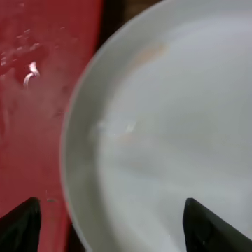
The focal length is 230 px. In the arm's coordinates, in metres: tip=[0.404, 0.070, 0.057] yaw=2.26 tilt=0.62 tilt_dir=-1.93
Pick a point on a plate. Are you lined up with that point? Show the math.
Plate: pixel (212, 119)
Going straight down, the gripper lands at: (143, 185)
Gap right in the image ≈ 0.045 m
Gap up in the image ≈ 0.045 m
Image right, in the arm's axes = (cos(yaw), sin(yaw)) = (cos(2.26), sin(2.26)) = (-0.636, 0.772)
Image up, in the arm's axes = (-sin(yaw), cos(yaw)) = (-0.772, -0.636)
Move = gap right × image right + gap up × image up = 0.045 × (-0.636, 0.772) + 0.045 × (-0.772, -0.636) = (-0.063, 0.006) m
Target = tip + move = (0.404, 0.070) + (-0.063, 0.006) = (0.341, 0.076) m
Length of the move = √((-0.063)² + 0.006²) = 0.063 m
Lined up (within 0.02 m)? 0.063 ≥ 0.02, so no
